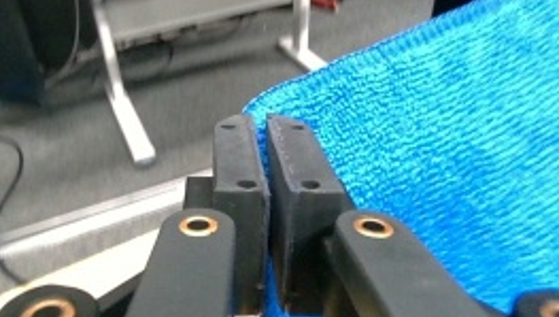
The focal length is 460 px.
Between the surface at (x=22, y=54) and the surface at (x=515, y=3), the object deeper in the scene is the surface at (x=22, y=54).
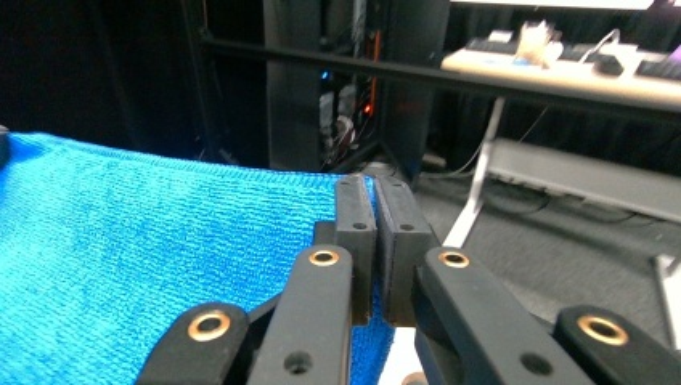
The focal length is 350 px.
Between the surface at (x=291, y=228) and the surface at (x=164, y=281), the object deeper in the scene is the surface at (x=164, y=281).
